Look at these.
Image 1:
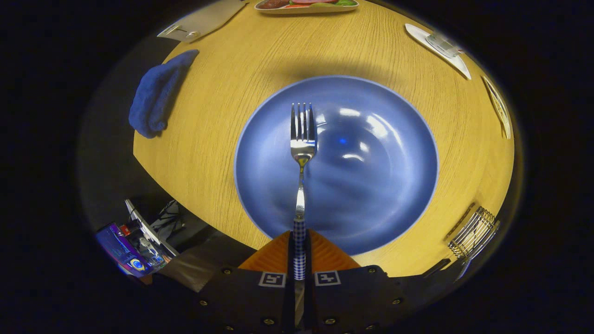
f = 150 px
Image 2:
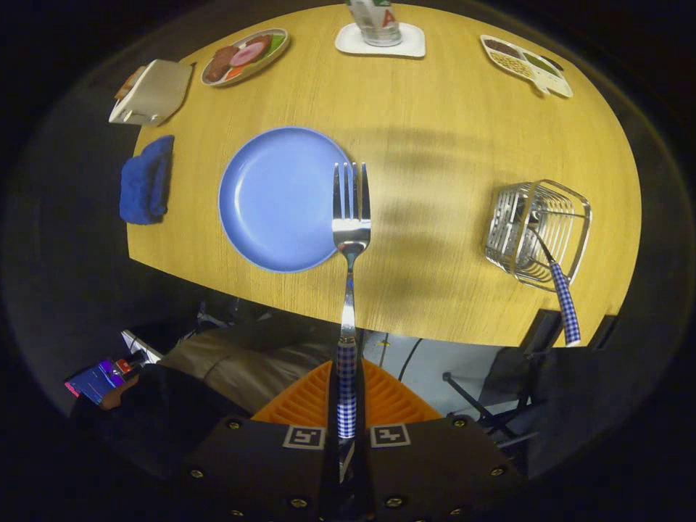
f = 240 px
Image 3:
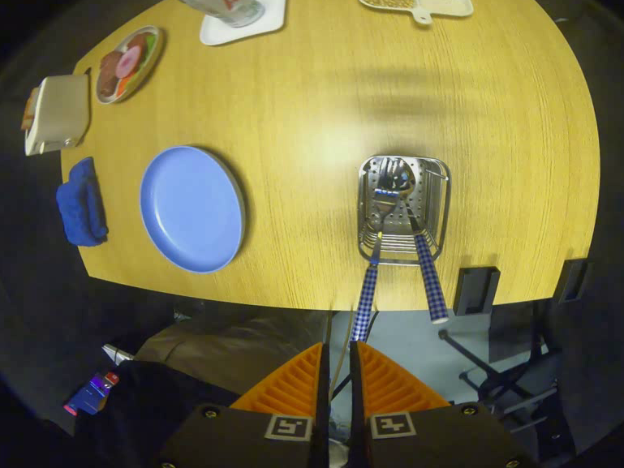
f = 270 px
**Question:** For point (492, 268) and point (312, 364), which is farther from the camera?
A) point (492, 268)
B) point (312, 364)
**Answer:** A) point (492, 268)

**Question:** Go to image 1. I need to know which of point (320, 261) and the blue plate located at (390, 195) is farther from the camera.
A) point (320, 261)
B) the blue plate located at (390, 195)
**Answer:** B) the blue plate located at (390, 195)

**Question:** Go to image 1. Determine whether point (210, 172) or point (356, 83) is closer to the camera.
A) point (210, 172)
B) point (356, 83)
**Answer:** B) point (356, 83)

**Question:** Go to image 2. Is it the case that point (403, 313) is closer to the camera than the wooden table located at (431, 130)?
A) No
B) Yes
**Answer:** A) No

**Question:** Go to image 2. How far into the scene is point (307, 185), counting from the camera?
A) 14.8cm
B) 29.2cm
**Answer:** B) 29.2cm

